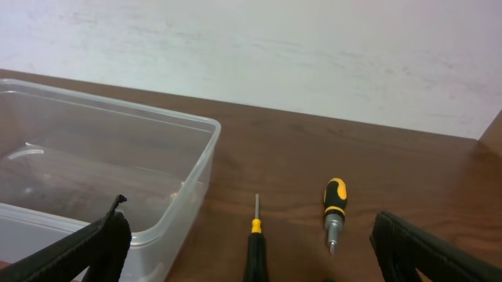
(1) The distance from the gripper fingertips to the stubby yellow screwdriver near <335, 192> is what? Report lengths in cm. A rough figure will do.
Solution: roughly 28 centimeters
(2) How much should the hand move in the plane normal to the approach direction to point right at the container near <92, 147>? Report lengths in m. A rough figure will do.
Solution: 0.22 meters to the left; 0.09 meters down
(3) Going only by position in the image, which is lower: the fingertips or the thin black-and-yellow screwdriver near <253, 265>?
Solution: the thin black-and-yellow screwdriver near <253, 265>
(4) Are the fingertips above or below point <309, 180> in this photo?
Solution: below
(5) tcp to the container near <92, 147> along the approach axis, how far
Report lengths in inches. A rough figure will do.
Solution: roughly 10 inches
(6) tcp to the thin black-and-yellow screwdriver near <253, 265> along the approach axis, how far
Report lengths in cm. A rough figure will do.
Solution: roughly 11 centimeters
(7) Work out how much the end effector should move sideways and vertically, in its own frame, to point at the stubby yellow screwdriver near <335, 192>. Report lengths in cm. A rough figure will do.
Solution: 12 centimeters to the right; 14 centimeters down
